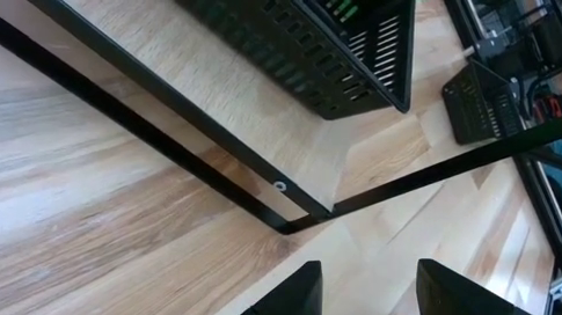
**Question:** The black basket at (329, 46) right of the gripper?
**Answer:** No.

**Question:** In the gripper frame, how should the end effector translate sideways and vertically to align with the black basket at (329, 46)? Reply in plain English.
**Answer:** The sideways and vertical offset from the gripper's axis to the black basket at (329, 46) is 1.3cm to the left and 6.9cm up.

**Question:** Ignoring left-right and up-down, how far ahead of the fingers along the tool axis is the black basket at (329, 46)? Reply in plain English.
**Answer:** Along the tool axis, the black basket at (329, 46) sits beyond the tool tip by 10.4cm.

